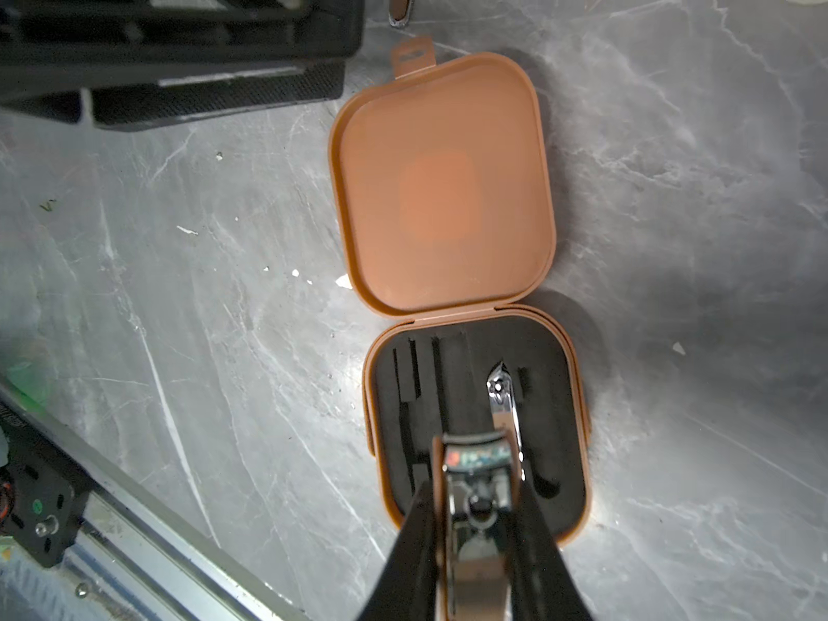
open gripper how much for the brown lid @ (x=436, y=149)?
Probably around 10.8 cm.
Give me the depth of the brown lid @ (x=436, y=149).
17.3 cm or so.
